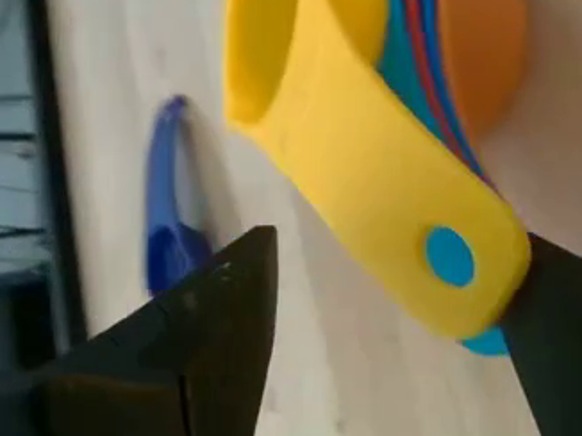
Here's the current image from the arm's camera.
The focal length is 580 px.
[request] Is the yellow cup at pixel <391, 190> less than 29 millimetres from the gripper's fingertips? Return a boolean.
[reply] true
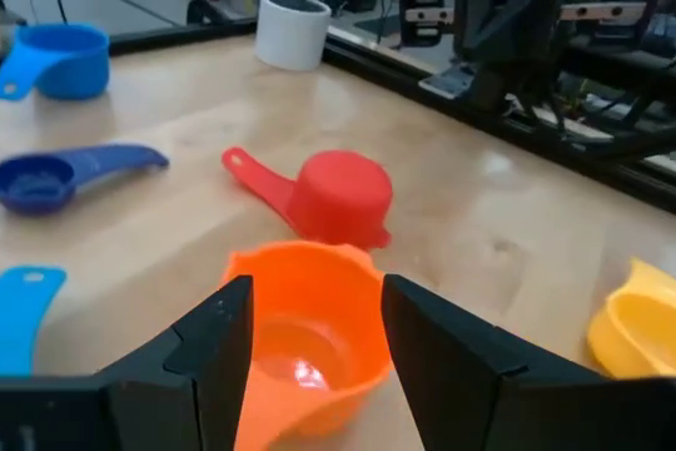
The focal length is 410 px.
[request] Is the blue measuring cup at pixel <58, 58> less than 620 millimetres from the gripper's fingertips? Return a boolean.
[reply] true
